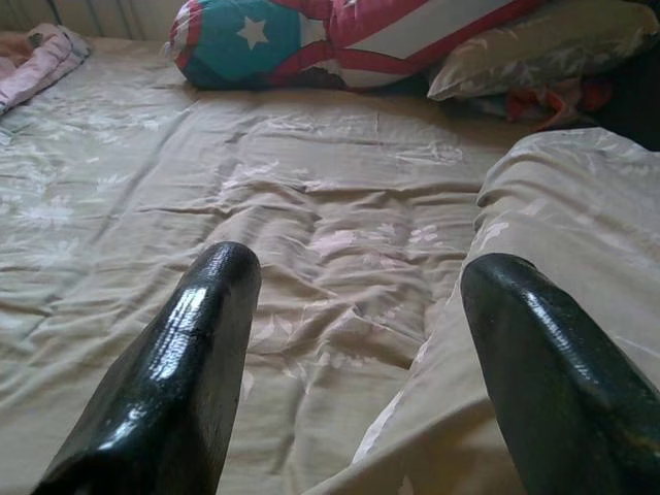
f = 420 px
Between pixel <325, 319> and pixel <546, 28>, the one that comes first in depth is pixel <325, 319>.
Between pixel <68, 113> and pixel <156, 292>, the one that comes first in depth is pixel <156, 292>.
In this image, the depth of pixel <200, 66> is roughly 0.963 m.
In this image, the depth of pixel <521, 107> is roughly 0.878 m.
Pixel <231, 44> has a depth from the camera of 0.934 m.
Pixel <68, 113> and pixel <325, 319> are 0.772 m apart.
